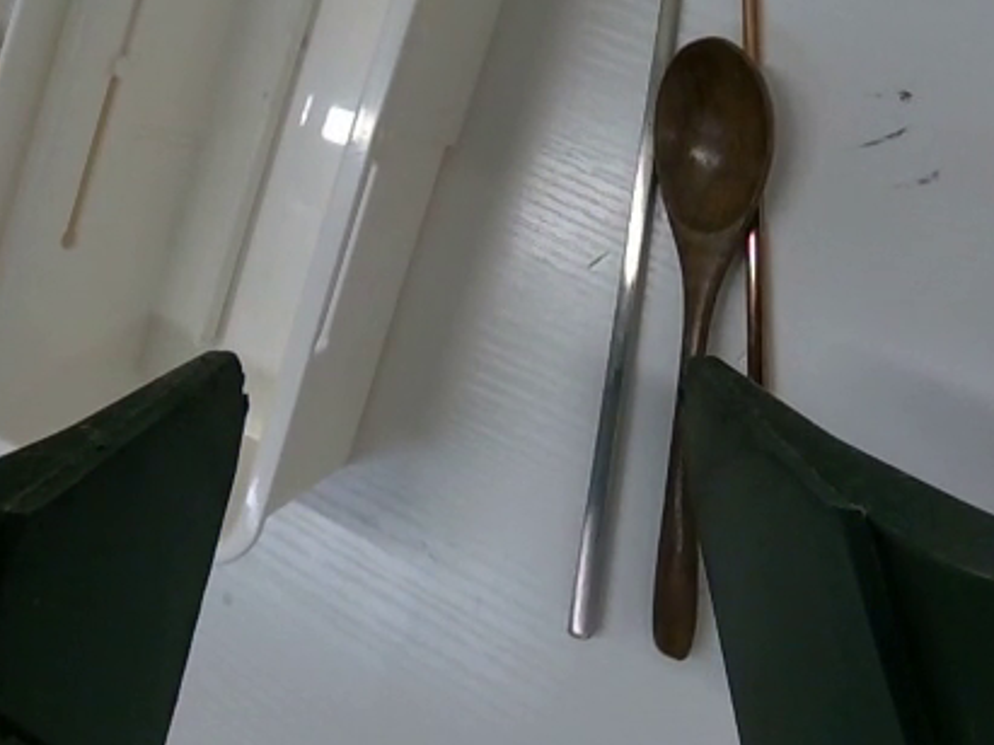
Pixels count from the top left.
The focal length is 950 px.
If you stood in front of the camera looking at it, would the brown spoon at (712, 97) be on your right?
No

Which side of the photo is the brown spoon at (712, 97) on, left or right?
Right

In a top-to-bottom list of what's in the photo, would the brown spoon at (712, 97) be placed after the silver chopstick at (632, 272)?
No

